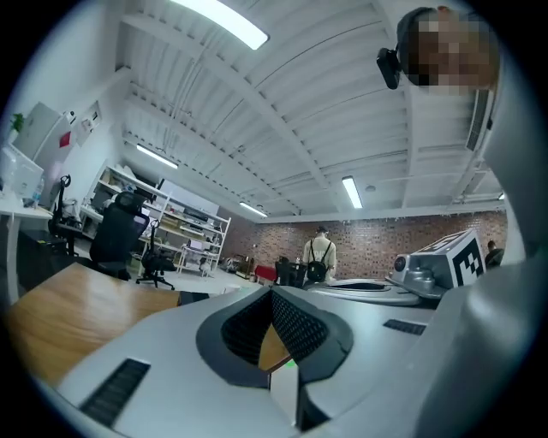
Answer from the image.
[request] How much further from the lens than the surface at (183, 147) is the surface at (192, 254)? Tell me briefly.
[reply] 0.72 m behind.
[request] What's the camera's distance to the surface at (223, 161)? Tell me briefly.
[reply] Somewhere near 2.56 m.
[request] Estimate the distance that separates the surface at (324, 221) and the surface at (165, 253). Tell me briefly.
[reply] Estimated: 4.03 m.
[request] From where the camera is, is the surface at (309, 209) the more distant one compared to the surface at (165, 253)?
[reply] Yes
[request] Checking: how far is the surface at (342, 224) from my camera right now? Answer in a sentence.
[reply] Its depth is about 3.34 m.
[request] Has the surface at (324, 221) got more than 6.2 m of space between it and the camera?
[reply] No
